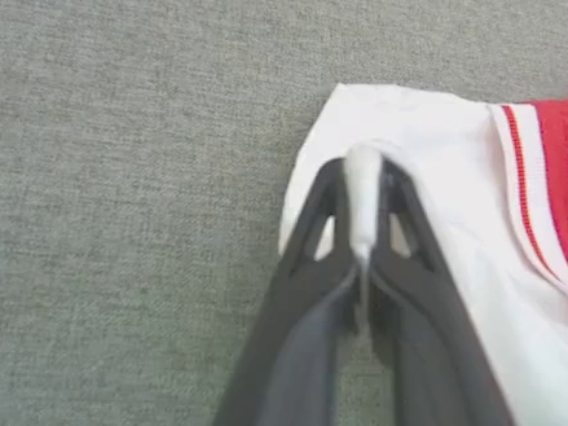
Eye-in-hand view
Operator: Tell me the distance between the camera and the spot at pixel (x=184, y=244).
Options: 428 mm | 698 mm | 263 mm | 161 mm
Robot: 161 mm
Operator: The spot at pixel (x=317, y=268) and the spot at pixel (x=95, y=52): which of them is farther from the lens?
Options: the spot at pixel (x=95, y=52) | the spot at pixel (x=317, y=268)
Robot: the spot at pixel (x=95, y=52)
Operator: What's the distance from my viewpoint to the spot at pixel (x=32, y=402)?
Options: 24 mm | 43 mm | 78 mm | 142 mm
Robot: 142 mm
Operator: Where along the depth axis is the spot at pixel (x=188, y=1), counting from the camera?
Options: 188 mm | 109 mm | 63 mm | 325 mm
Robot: 188 mm
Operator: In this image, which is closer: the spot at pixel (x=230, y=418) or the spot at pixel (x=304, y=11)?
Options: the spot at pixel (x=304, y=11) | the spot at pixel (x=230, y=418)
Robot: the spot at pixel (x=230, y=418)
